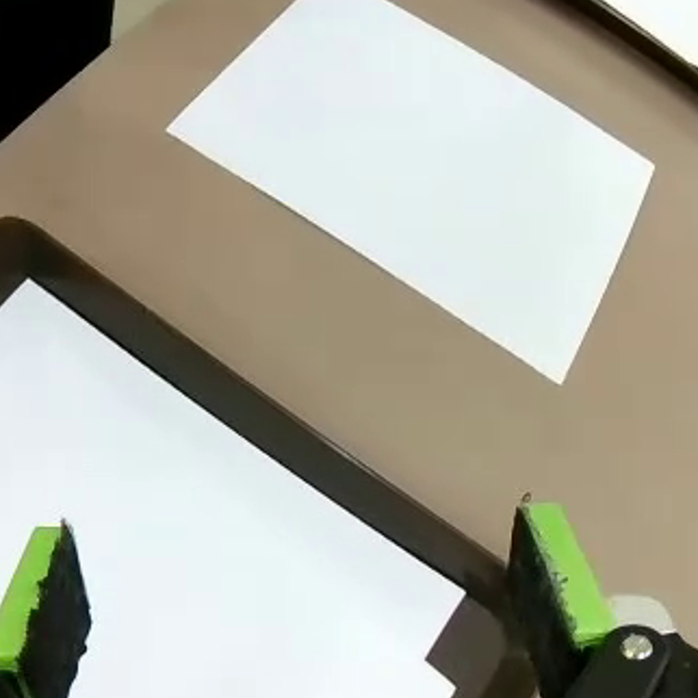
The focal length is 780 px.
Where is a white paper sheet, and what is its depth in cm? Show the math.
Position in the image: (389, 133)
Opposite edges: (252, 45), (610, 276)
Apparent span = sqrt((610 - 252)^2 + (276 - 45)^2) = 426 px
True span: about 29.6 cm
Depth = focal length * true span / apparent span = 780 * 29.6 / 426 = 54.2 cm
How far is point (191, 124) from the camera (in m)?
0.501
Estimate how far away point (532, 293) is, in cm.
47.8
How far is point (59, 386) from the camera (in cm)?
41.0
